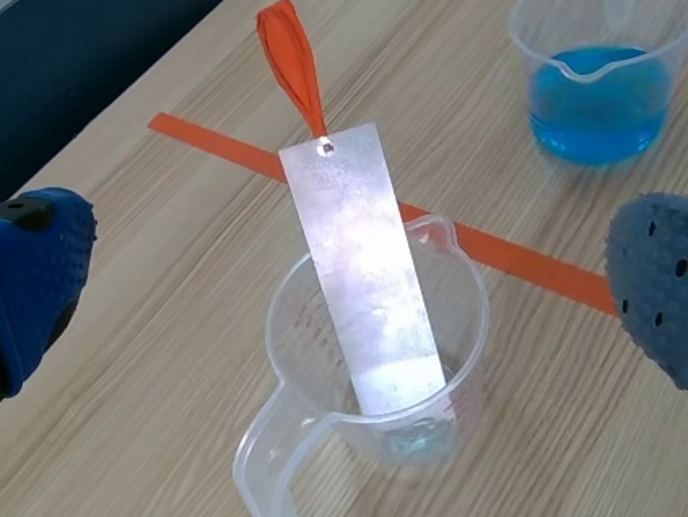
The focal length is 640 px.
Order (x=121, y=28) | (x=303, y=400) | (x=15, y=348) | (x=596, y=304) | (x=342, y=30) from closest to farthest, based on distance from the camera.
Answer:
(x=15, y=348) → (x=303, y=400) → (x=596, y=304) → (x=342, y=30) → (x=121, y=28)

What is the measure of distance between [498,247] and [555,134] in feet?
0.25

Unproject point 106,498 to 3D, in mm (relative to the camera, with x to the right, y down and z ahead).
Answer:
(-128, 130, 341)

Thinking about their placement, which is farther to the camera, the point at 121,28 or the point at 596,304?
the point at 121,28

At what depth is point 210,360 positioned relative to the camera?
0.38 metres

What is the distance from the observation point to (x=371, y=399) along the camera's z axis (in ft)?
1.01

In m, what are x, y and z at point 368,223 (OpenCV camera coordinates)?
(0.010, -0.015, 0.279)

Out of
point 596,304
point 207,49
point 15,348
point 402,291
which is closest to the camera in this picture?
point 15,348

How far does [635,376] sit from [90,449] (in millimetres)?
291

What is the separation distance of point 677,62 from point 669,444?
192mm

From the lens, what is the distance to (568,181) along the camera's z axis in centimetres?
39.3

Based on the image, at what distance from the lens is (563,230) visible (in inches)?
14.70

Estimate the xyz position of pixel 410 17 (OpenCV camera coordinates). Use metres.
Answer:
(0.056, -0.204, 0.535)

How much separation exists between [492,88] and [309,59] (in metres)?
0.23

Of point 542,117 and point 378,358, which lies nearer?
point 378,358

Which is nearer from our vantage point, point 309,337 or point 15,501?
point 309,337

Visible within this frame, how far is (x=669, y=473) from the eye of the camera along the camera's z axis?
0.29m

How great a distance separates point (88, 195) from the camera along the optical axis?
0.50 m

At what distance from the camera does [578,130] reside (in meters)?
0.37

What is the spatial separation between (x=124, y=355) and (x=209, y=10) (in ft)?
1.41

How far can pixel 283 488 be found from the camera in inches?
10.22

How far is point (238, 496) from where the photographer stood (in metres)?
0.33

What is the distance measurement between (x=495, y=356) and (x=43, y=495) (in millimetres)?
259
